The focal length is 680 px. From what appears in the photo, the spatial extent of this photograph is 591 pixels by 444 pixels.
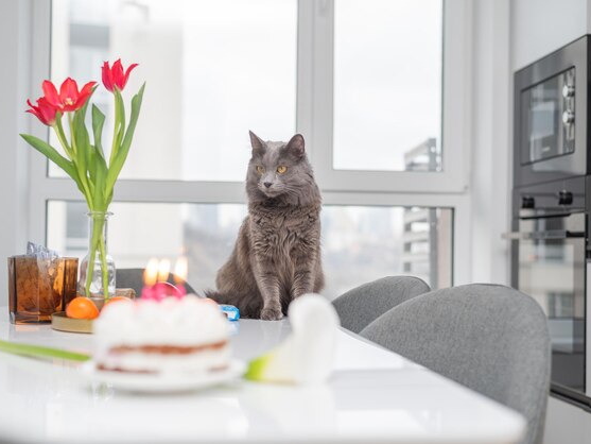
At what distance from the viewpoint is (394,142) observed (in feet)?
9.56

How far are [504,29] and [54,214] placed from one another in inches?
77.2

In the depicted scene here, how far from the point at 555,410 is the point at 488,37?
1.48 m

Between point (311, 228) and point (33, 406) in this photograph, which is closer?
point (33, 406)

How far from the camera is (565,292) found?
2288 millimetres

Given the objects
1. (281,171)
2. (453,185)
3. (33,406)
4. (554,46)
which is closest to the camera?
(33,406)

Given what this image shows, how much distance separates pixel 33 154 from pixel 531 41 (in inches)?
77.5

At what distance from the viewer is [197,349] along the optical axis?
615mm

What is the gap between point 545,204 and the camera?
2452mm

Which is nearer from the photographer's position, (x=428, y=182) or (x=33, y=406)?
(x=33, y=406)

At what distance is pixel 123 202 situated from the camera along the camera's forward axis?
2.72 m

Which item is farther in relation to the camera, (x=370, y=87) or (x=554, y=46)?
(x=370, y=87)

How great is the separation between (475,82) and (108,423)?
265 cm

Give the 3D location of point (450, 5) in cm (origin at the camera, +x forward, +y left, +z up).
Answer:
(291, -66, 92)

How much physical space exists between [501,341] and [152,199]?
77.4 inches

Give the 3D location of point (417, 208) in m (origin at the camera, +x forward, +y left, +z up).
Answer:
(2.92, -0.52, 0.06)

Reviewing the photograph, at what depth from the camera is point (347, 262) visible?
114 inches

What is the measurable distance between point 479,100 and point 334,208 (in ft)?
2.49

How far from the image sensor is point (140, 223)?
2.76 m

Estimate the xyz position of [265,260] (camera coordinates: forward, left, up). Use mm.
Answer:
(1676, 73, -95)

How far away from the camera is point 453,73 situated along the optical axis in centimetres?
291

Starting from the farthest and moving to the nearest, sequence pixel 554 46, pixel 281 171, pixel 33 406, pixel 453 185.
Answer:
1. pixel 453 185
2. pixel 554 46
3. pixel 281 171
4. pixel 33 406

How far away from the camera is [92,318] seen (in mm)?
1191
